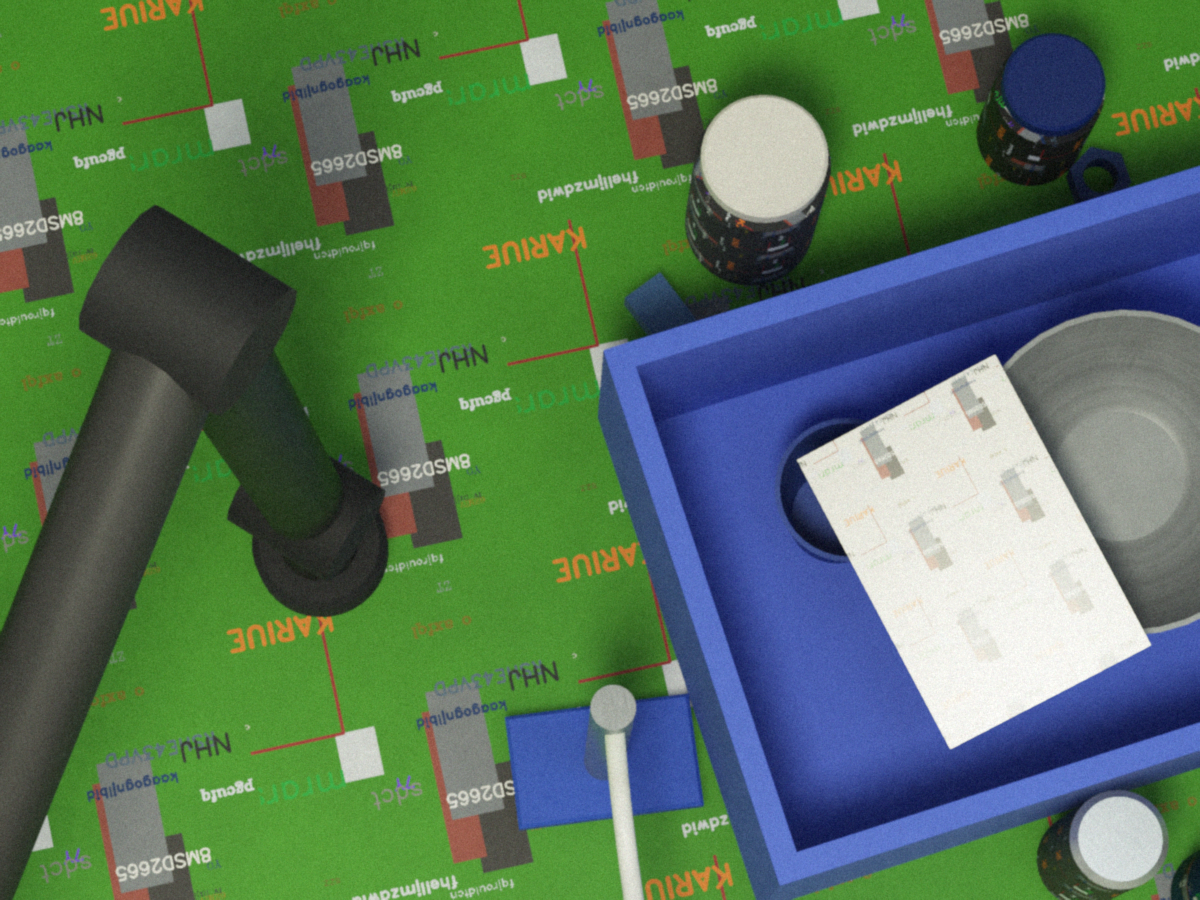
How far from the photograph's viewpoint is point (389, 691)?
6.588ft

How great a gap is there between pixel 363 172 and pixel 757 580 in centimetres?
33.6

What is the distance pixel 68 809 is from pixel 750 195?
52.1cm

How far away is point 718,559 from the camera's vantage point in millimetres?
2024

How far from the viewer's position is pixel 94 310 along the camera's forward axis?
1.351 meters

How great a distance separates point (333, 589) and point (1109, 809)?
453 mm

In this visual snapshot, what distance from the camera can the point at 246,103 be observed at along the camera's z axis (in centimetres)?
207.8

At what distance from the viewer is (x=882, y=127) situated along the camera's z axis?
208.2 centimetres

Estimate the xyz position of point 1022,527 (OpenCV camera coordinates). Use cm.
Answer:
(22.7, 4.2, 188.3)

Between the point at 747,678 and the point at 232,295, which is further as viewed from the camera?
the point at 747,678

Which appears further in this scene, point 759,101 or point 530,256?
point 530,256

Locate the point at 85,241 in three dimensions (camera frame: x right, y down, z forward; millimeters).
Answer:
(-303, -123, 2059)

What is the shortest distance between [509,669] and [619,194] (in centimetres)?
29.0

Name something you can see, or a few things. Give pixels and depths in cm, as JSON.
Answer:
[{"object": "can", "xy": [1103, 847], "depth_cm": 186.3}, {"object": "bowl", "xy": [1126, 446], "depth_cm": 195.8}]

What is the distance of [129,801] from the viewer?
78.44 inches

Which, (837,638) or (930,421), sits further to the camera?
(837,638)

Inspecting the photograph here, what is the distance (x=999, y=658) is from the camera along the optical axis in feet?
6.184

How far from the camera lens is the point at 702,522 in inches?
79.85
